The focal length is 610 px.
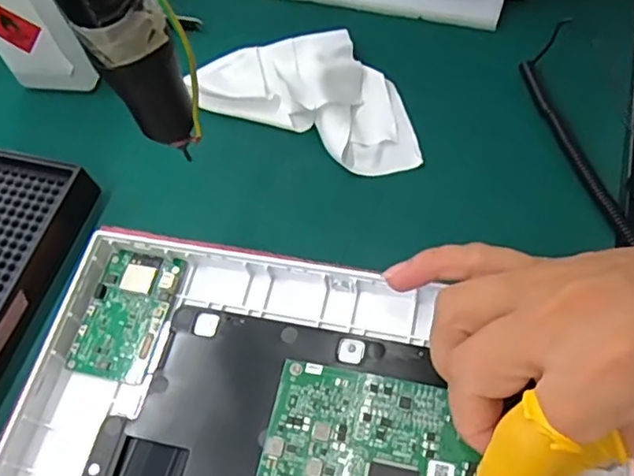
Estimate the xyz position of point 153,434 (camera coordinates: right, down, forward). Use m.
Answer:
(-0.071, 0.086, 0.267)

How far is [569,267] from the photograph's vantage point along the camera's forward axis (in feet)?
0.747

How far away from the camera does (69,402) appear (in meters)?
0.283

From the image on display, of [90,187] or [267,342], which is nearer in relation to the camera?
[267,342]

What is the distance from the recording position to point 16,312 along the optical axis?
1.000ft

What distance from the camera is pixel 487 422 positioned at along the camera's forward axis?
0.226 metres

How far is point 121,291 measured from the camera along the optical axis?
11.92 inches

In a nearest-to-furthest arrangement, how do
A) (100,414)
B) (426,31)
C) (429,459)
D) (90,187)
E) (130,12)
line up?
(130,12), (429,459), (100,414), (90,187), (426,31)

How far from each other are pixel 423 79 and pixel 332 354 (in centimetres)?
18.2

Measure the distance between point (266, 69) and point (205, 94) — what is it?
3.9 centimetres

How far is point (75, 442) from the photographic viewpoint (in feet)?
0.895

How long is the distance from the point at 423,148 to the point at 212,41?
0.535 feet

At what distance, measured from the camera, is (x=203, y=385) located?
275mm

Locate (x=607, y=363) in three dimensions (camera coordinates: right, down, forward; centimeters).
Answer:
(9.1, 3.9, 19.0)

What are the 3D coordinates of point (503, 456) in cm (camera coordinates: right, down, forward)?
(6.2, 7.2, 20.1)

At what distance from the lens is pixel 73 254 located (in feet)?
1.066

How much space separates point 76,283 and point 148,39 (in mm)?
132

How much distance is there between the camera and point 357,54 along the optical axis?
0.364 meters

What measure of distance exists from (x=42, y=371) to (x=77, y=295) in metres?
0.039

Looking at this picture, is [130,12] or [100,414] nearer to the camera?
[130,12]

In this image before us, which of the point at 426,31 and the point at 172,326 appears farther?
the point at 426,31

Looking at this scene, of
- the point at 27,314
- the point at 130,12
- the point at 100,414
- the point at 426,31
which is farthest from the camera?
the point at 426,31

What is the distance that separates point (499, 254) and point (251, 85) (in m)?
0.186
